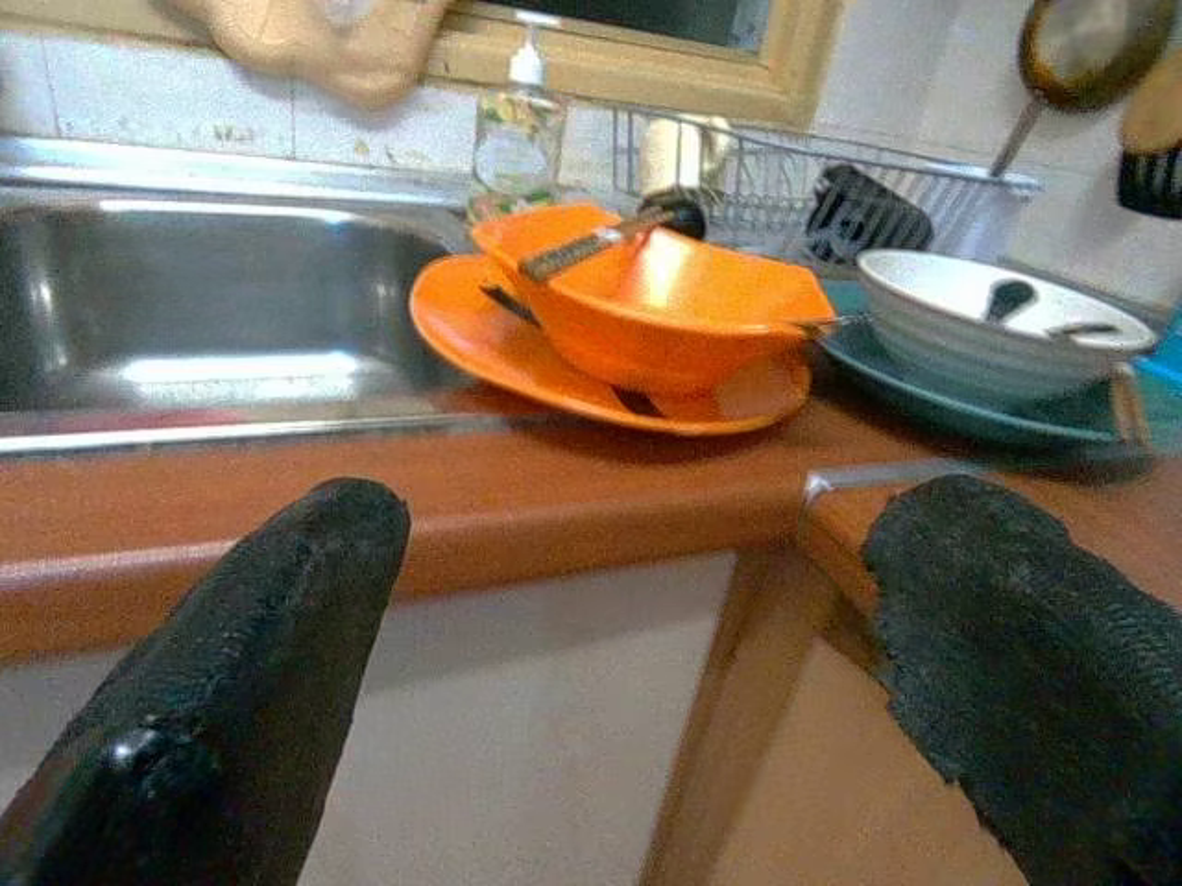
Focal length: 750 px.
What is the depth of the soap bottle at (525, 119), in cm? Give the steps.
True size ≈ 7.3 cm
Opposite edges: (476, 115), (563, 123)
Apparent size = sqrt((563 - 476)^2 + (123 - 115)^2) = 87 px
Distance = focal length * true size / apparent size = 750 * 7.3 / 87 = 62.9 cm
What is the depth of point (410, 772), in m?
0.353
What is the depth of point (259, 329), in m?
0.646
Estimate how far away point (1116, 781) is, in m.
0.062
